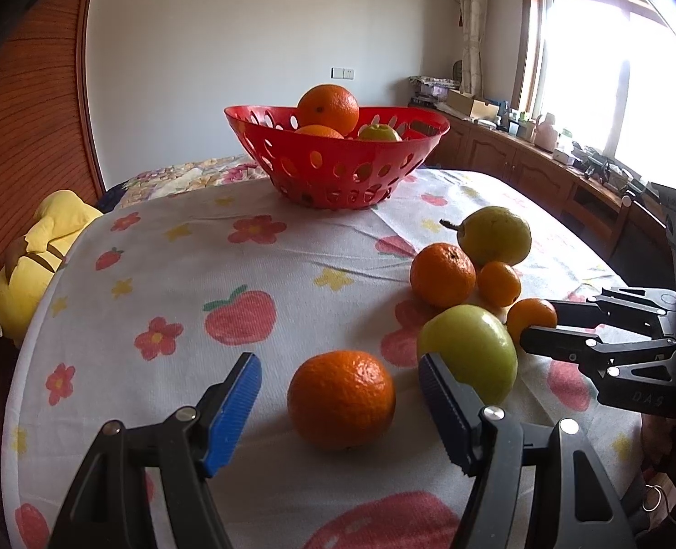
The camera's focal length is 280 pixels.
Question: Point 410,282 to point 109,213, how far (inches)? No need to be exact.
Answer: approx. 15 in

Question: Looking at this photo, what's the depth of point 178,322 (inches)? No need to be exact.
Answer: approx. 6 in

Question: the camera and point 109,213 more than 9 in apart?
Answer: yes

Question: What depth would a depth sensor at the camera report for point 283,80 (inches)? No need to be exact.
Answer: approx. 63 in

Question: Could you figure out which of point 439,154 and point 489,209 is farther away?
Answer: point 439,154

